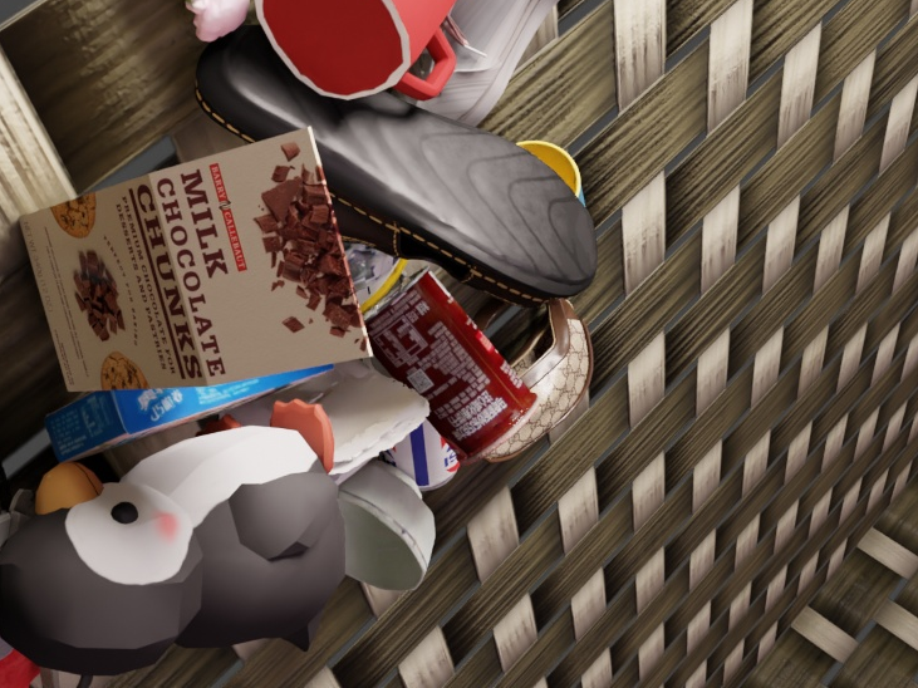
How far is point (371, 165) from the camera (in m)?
0.621
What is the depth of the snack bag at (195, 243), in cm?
53.6
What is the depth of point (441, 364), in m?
0.752
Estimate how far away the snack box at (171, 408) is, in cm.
68.8
